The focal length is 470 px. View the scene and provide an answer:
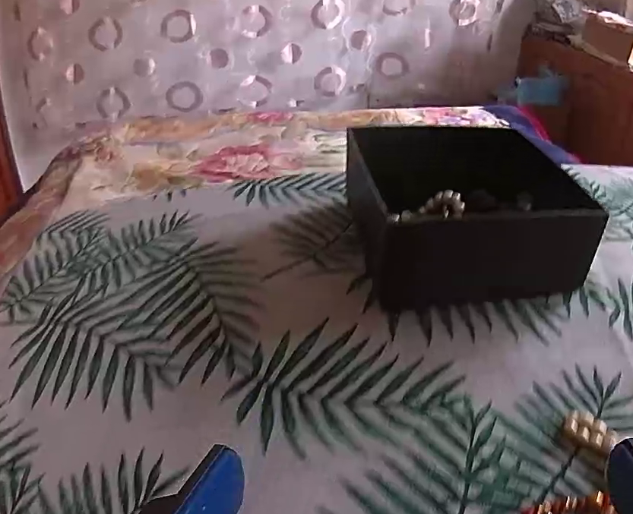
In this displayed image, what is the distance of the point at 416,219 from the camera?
0.212 metres

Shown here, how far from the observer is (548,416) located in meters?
0.181

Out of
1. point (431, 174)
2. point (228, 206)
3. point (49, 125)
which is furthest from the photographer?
point (49, 125)

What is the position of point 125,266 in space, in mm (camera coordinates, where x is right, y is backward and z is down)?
(-129, -296, 3)

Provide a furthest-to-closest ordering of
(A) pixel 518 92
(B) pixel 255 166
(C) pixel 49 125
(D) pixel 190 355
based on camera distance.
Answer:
1. (C) pixel 49 125
2. (A) pixel 518 92
3. (B) pixel 255 166
4. (D) pixel 190 355

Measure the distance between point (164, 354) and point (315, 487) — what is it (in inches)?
4.21

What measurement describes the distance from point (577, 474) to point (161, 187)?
1034 millimetres

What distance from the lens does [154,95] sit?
1928mm

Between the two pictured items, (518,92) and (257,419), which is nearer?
(257,419)

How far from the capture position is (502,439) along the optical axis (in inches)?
6.86

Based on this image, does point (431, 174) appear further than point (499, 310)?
Yes

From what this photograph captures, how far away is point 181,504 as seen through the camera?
3.29 inches

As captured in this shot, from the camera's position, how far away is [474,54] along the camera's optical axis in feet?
6.544

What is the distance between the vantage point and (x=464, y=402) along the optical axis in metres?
0.193

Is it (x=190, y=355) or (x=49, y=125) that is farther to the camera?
(x=49, y=125)

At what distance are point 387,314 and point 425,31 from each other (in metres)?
2.044

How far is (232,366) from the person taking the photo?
220 mm

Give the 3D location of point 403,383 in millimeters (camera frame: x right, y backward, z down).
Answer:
(39, -205, 57)

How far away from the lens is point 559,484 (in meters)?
0.153

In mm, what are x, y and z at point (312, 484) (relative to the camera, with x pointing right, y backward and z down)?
(-5, -166, 87)

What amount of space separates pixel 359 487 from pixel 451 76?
86.65 inches

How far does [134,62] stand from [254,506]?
2079 mm

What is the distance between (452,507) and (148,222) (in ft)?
0.937
